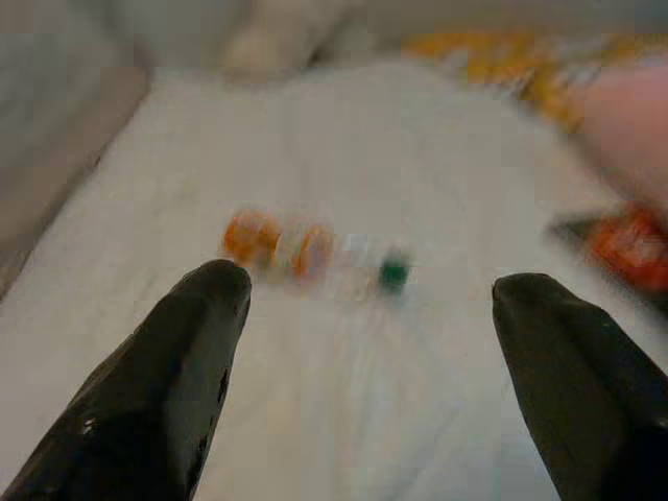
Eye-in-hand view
Given 200 centimetres, is pixel 279,89 nearer the camera than that?
Yes
In terms of depth, which comes first from the camera: pixel 424,242 or pixel 349,317?
pixel 349,317
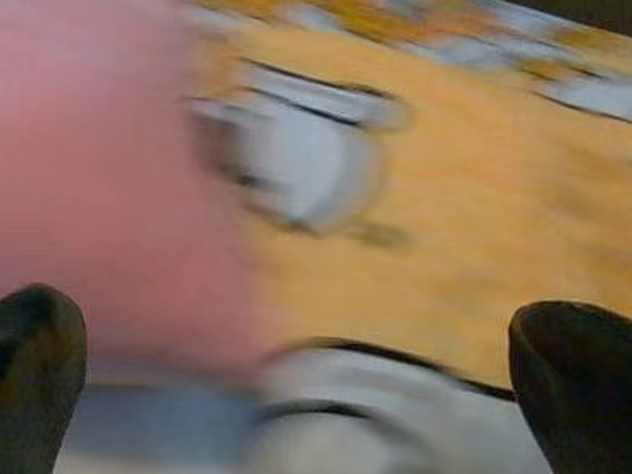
Given 19 centimetres, is pixel 371,122 nearer the camera than that?
No
In terms of depth, which comes first from the camera: pixel 234,310 or pixel 448,458?
pixel 234,310
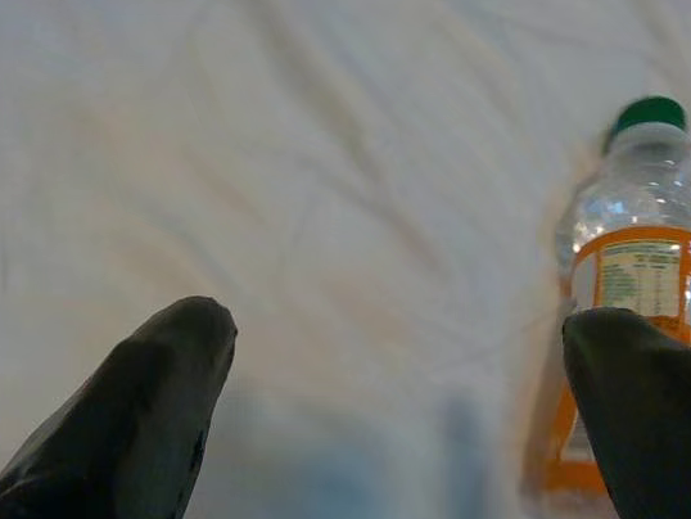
Given 10 centimetres, is pixel 344,93 nearer the camera than that?
No
In terms of depth, which comes first from the camera: pixel 82,231 or pixel 174,377?
pixel 174,377
